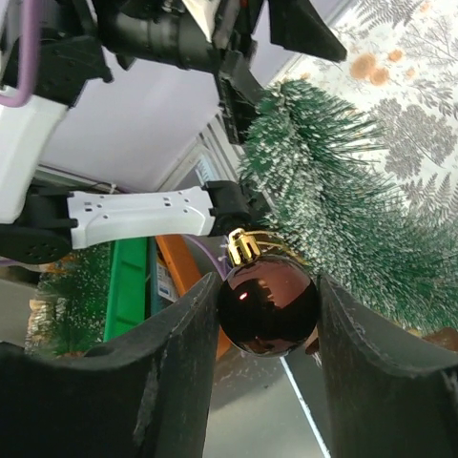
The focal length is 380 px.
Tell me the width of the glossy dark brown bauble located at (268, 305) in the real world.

Approximately 3.6 centimetres.

